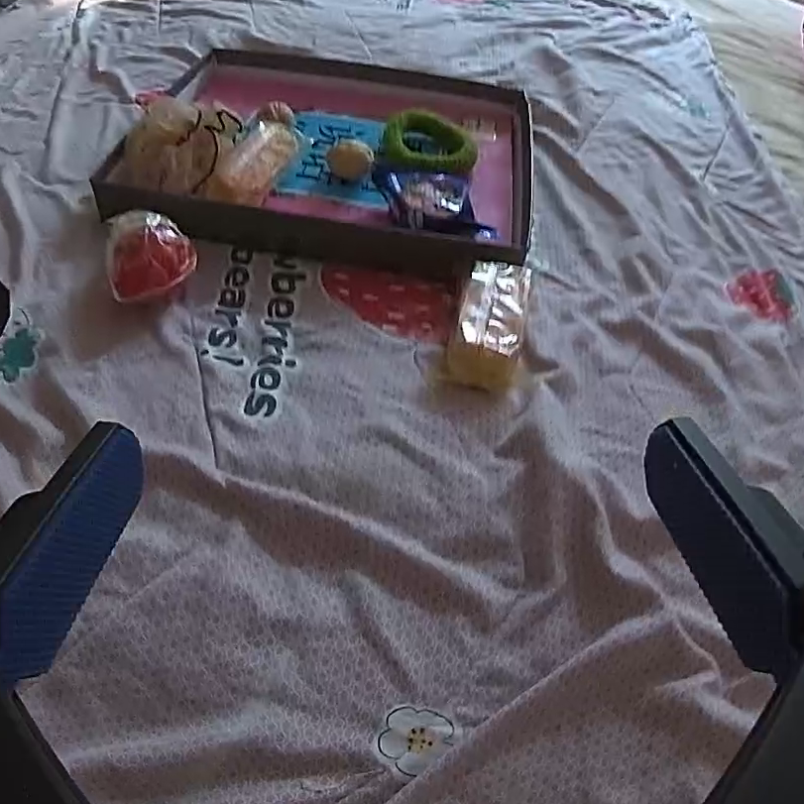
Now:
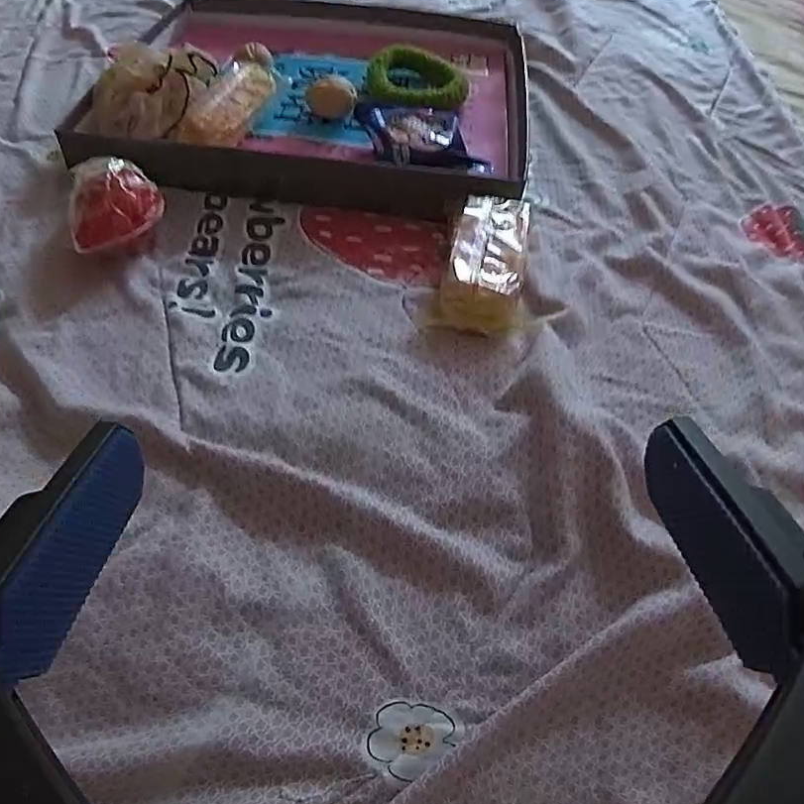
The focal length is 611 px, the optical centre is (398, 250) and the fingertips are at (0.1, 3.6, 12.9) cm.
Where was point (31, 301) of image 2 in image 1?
[70, 342]
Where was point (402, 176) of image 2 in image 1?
[415, 241]
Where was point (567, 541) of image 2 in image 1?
[555, 573]
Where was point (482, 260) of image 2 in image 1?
[487, 322]
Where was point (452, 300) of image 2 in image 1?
[459, 358]
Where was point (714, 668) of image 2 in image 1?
[681, 685]
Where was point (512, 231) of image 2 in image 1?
[514, 295]
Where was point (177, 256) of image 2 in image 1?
[207, 305]
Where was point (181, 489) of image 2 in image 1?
[217, 519]
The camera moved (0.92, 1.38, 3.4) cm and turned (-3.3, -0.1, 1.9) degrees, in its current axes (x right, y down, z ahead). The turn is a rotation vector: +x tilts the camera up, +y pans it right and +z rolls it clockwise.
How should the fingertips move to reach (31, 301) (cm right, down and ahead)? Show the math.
Match in image 1: (70, 342)
Lens distortion: too large to triangulate
Estimated depth ≈ 28.2 cm
Right of the camera ≈ -19.6 cm
Down from the camera ≈ 2.7 cm
Offset = (right, down, depth) − fingertips = (-19.6, 2.7, 28.2) − (0.1, 3.6, 12.9) = (-19.7, -0.9, 15.3) cm
Would the fingertips close on that exact spot? no
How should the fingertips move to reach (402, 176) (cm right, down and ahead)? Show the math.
Match in image 1: (415, 241)
Lens distortion: small
With the camera's turn undone = (415, 241) rotated by (3.3, 0.1, -1.9) degrees = (415, 205)
Parallax in y = 205 − 176 = 29 px
Pixels from centre = 205 − 250 = -45 px
Depth = (focal length × move down − pixels from centre × move ahead) ÷ parallax = (611 × 1.38 − (-45) × 3.4) ÷ 29 = (843.18 − (-153)) ÷ 29 = 996.18 ÷ 29 = 34.4 cm
Right of the camera = (x − centre x) × depth ÷ focal length = (402 − 398) × 34.4 ÷ 611 = 0.2 cm
Down from the camera = (y − centre y) × depth ÷ focal length = (176 − 250) × 34.4 ÷ 611 = -4.2 cm
Offset = (right, down, depth) − fingertips = (0.2, -4.2, 34.4) − (0.1, 3.6, 12.9) = (0.1, -7.8, 21.5) cm
Would the fingertips close on that exact spot? no
